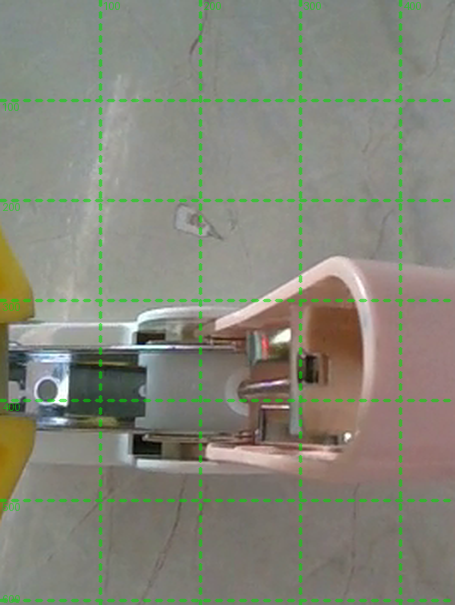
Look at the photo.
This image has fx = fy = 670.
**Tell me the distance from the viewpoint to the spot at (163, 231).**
approximately 14.0 cm

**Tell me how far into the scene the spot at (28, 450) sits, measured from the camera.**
approximately 8.9 cm

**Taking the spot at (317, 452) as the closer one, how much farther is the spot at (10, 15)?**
approximately 9.1 cm

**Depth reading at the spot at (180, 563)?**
approximately 12.7 cm

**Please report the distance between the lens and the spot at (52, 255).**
approximately 14.4 cm

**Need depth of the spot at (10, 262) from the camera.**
approximately 8.4 cm

